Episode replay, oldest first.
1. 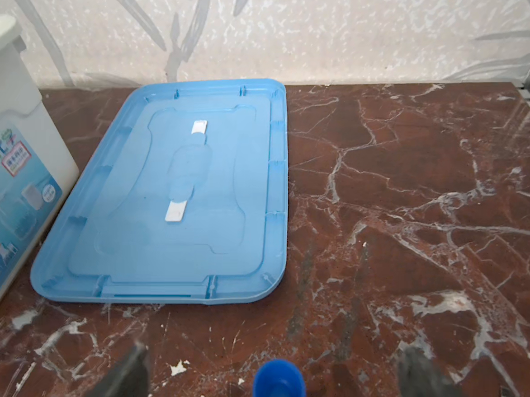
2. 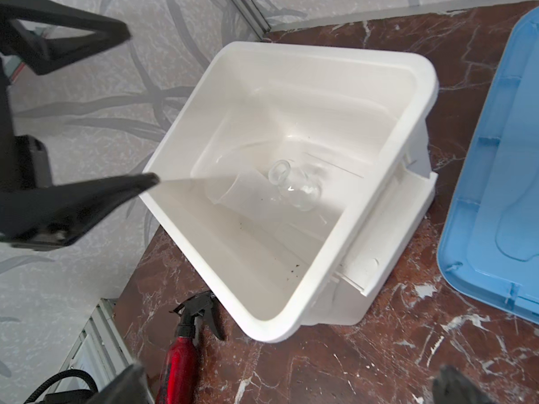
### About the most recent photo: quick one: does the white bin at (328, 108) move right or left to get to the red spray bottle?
left

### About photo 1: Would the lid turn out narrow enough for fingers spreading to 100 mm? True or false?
false

